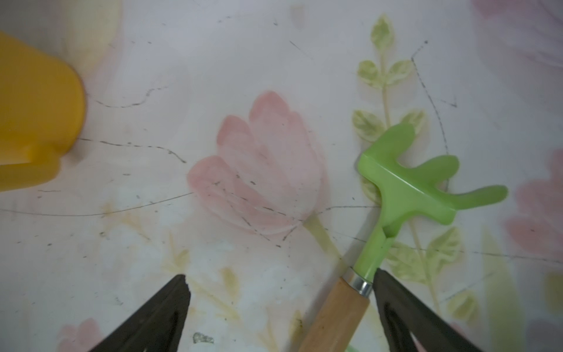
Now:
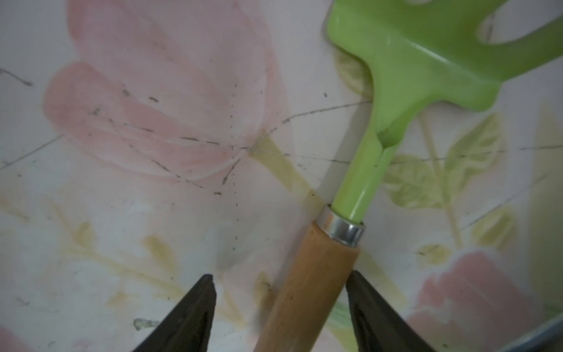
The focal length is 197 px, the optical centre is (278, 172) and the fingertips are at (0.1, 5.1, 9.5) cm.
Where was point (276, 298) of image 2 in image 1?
[306, 332]
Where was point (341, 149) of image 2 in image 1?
[360, 232]
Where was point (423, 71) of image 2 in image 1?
[411, 196]
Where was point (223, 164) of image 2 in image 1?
[285, 228]
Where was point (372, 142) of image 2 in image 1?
[380, 232]
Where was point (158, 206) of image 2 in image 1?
[237, 247]
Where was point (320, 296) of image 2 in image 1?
[342, 329]
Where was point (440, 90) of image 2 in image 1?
[421, 208]
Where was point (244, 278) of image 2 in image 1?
[284, 312]
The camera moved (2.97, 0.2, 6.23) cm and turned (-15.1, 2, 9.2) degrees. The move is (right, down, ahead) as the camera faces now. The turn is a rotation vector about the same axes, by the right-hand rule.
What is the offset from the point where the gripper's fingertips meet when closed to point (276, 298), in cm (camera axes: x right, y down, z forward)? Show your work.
In image 1: (306, 332)
Lens distortion: small
Without the rotation = (306, 332) rotated by (15.1, -2, -9.2) degrees = (313, 255)
Parallax in y = 255 - 298 = -43 px
Pixels from centre = 255 - 172 = 83 px
Depth = (focal length * move down - pixels from centre * move ahead) / parallax = (197 * 0.2 - 83 * 6.23) / (-43) = (39.4 - 517.09) / (-43) = -477.69 / (-43) = 11.1 cm
Right of the camera ~ -0.1 cm
Down from the camera ~ 6.6 cm
From the fingertips = (right, down, depth) - fingertips = (-0.1, 6.6, 11.1) - (0.1, 5.1, 9.5) = (-0.2, 1.5, 1.6) cm
Would the fingertips close on that exact spot? no
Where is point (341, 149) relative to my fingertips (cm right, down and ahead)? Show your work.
In image 1: (360, 232)
Lens distortion: small, but non-square pixels can throw off triangulation
Estimated depth ~ 8.9 cm
Right of the camera = (x - centre x) * depth / focal length = (341 - 278) * 8.9 / 197 = 2.8 cm
Down from the camera = (y - centre y) * depth / focal length = (149 - 172) * 8.9 / 197 = -1.0 cm
From the fingertips = (right, down, depth) - fingertips = (2.8, -1.0, 8.9) - (0.1, 5.1, 9.5) = (2.7, -6.1, -0.6) cm
Would the fingertips close on that exact spot? no
